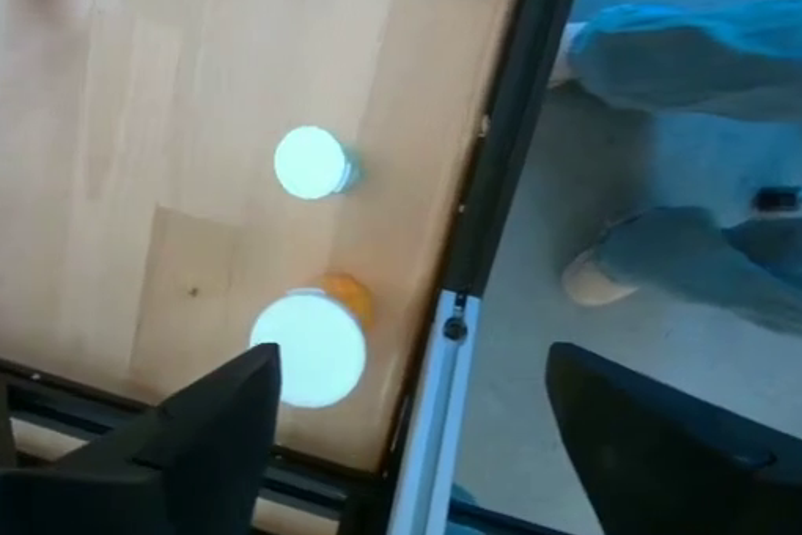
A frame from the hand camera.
how far is the white cap located at x=307, y=323 in front of gripper along the direction its pointing
1) 0.149 meters 2) 0.285 meters 3) 0.078 meters 4) 0.546 meters

3)

Does the white cap located at x=307, y=323 appear on the left or right relative to the tool tip?
1) right 2) left

2)

